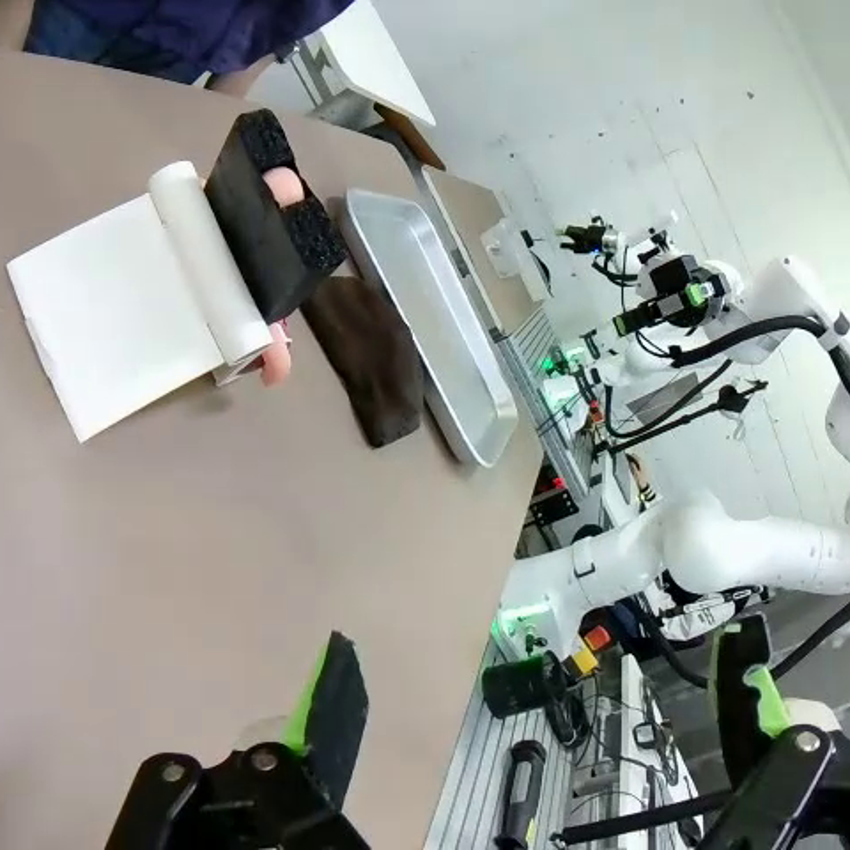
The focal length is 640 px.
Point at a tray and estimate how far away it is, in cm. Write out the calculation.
Location: (388, 231)
Edge pixels: (369, 192), (500, 455)
Apparent span = sqrt((500 - 369)^2 + (455 - 192)^2) = 294 px
Real span: about 36.8 cm
Depth = focal length * real span / apparent span = 640 * 36.8 / 294 = 80.1 cm
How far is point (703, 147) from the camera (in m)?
3.262
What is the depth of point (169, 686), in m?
0.266
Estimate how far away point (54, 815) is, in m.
0.178
